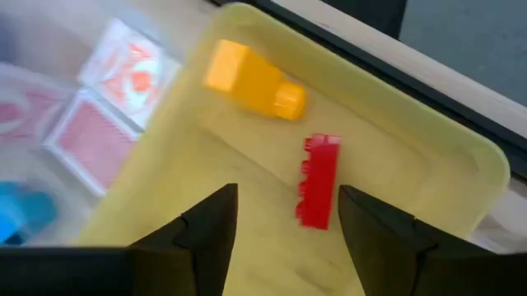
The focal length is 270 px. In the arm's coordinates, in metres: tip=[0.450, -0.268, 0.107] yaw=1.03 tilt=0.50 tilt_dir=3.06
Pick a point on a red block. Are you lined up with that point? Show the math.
Red block: at (318, 181)
Spot straight below the gripper: (304, 186)
Error right in the image ≈ 0.009 m
Error up in the image ≈ 0.003 m
Image right, in the arm's axes = (cos(yaw), sin(yaw)) = (cos(1.03), sin(1.03)) = (0.515, 0.857)
Image up, in the arm's axes = (-sin(yaw), cos(yaw)) = (-0.857, 0.515)
Move = error right × image right + error up × image up = 0.009 × (0.515, 0.857) + 0.003 × (-0.857, 0.515) = (0.002, 0.009) m
Goal = tip + move = (0.450, -0.268) + (0.002, 0.009) = (0.452, -0.259) m
Distance to move = √(0.002² + 0.009²) = 0.009 m
Lined up (within 0.02 m)? 0.009 < 0.02, so yes
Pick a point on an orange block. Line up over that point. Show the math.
Orange block: at (253, 80)
Spot straight below the gripper: (304, 186)
Error right in the image ≈ -0.030 m
Error up in the image ≈ 0.068 m
Image right, in the arm's axes = (cos(yaw), sin(yaw)) = (cos(1.03), sin(1.03)) = (0.515, 0.857)
Image up, in the arm's axes = (-sin(yaw), cos(yaw)) = (-0.857, 0.515)
Move = error right × image right + error up × image up = -0.030 × (0.515, 0.857) + 0.068 × (-0.857, 0.515) = (-0.074, 0.009) m
Goal = tip + move = (0.450, -0.268) + (-0.074, 0.009) = (0.376, -0.259) m
Distance to move = √((-0.074)² + 0.009²) = 0.075 m
Lined up already (within 0.02 m)? 0.075 ≥ 0.02, so no
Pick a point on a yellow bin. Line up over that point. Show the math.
Yellow bin: at (428, 156)
Spot straight below the gripper: (304, 186)
Error right in the image ≈ 0.085 m
Error up in the image ≈ 0.021 m
Image right, in the arm's axes = (cos(yaw), sin(yaw)) = (cos(1.03), sin(1.03)) = (0.515, 0.857)
Image up, in the arm's axes = (-sin(yaw), cos(yaw)) = (-0.857, 0.515)
Move = error right × image right + error up × image up = 0.085 × (0.515, 0.857) + 0.021 × (-0.857, 0.515) = (0.026, 0.084) m
Goal = tip + move = (0.450, -0.268) + (0.026, 0.084) = (0.476, -0.184) m
Distance to move = √(0.026² + 0.084²) = 0.088 m
Lined up already (within 0.02 m)? 0.088 ≥ 0.02, so no
